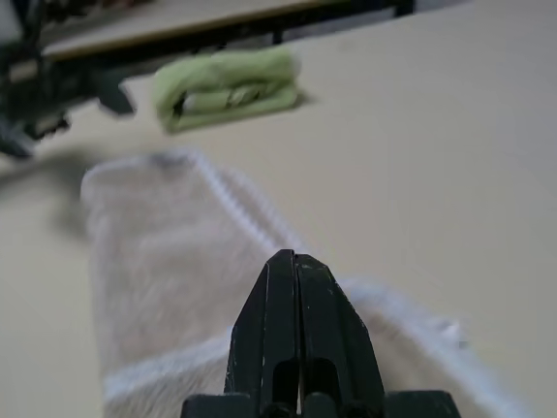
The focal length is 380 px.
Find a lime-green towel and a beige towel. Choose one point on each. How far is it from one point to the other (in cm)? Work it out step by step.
Lime-green towel: at (224, 86), depth ≈ 42.5 cm
Beige towel: at (183, 232), depth ≈ 27.0 cm
Gap across the image ≈ 16.3 cm
Depth gap = 42.5 - 27.0 = 15.5 cm
Straight-line distance = √(gap across the image² + depth gap²) = √(16.3² + 15.5²) = 22.5 cm
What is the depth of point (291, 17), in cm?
112.7
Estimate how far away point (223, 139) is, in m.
0.412
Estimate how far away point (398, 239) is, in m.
0.253
